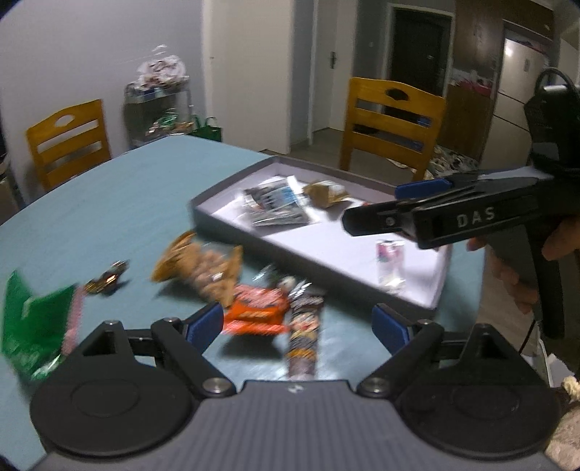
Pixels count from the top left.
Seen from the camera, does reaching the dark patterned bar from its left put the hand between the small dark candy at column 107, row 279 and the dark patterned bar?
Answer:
Yes
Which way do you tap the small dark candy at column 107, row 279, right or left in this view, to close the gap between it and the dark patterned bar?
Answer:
Right
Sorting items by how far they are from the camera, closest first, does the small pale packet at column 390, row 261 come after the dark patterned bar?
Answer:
Yes
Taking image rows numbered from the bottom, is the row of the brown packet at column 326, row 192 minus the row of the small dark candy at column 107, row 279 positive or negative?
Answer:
Positive
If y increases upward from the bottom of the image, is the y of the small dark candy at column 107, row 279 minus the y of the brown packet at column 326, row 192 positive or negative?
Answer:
Negative
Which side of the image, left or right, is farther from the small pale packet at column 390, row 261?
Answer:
Left
